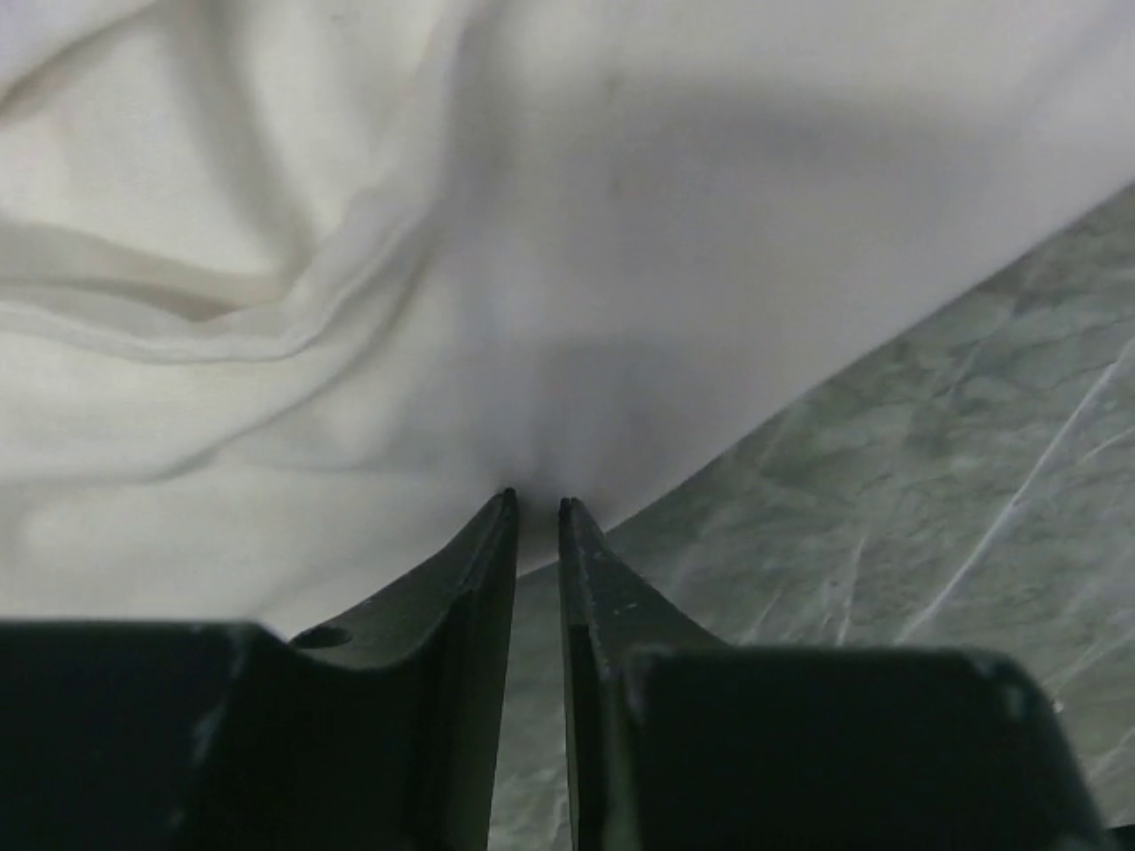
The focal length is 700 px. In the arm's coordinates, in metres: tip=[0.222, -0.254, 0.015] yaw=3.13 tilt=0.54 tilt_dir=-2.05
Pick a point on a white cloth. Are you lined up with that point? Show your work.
White cloth: pixel (357, 266)
Spot straight below the gripper: (529, 493)
Error right in the picture ≈ -0.033 m
Error up in the picture ≈ 0.053 m
Picture right, in the arm's axes = (cos(yaw), sin(yaw)) = (cos(3.13), sin(3.13)) = (-1.000, 0.012)
Picture up, in the arm's axes = (-sin(yaw), cos(yaw)) = (-0.012, -1.000)
Move = error right × picture right + error up × picture up = -0.033 × (-1.000, 0.012) + 0.053 × (-0.012, -1.000) = (0.032, -0.053) m
New position = tip + move = (0.222, -0.254) + (0.032, -0.053) = (0.254, -0.307) m
Distance to move = √(0.032² + (-0.053)²) = 0.062 m
Lined up (within 0.02 m)? 0.062 ≥ 0.02, so no
